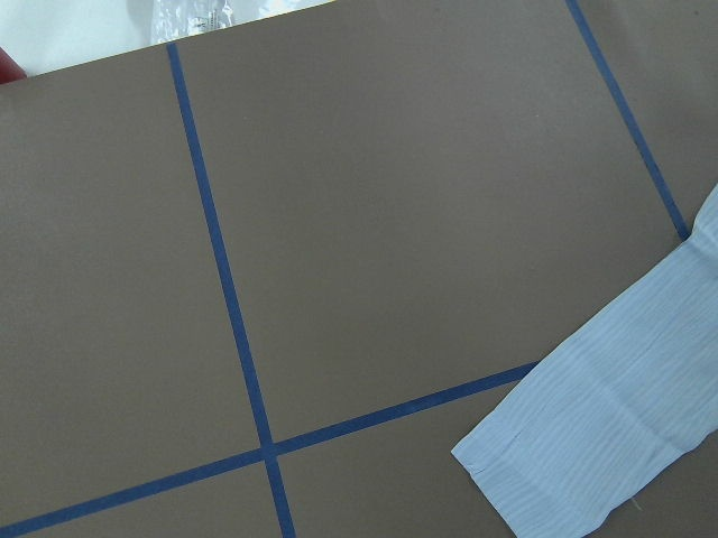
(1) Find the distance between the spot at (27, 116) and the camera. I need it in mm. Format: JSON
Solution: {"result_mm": 490}
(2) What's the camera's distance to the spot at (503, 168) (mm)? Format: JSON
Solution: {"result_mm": 478}
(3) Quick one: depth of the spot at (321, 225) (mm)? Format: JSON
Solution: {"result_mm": 464}
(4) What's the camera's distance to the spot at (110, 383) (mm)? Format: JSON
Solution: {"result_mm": 427}
